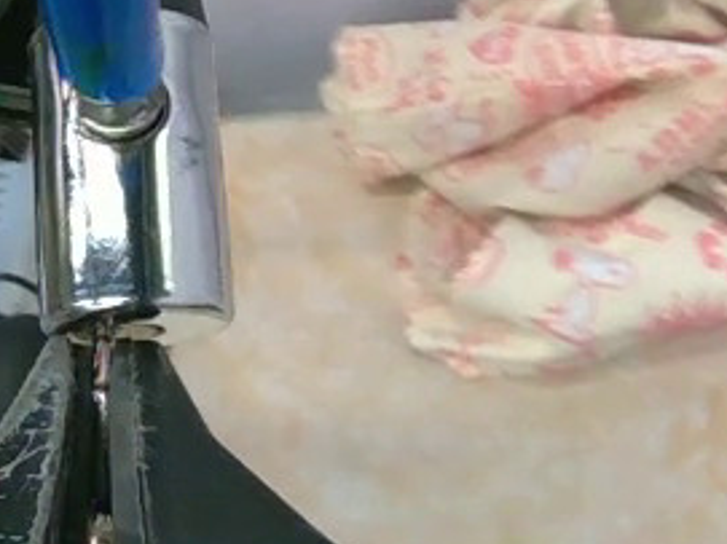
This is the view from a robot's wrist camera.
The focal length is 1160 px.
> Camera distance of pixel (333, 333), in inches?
around 24 inches
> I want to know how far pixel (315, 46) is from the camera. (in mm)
around 726 millimeters
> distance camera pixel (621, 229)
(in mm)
around 579 millimeters
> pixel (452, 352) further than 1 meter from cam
no
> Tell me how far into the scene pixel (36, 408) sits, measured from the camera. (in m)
around 0.11 meters
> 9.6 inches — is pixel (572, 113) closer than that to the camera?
no
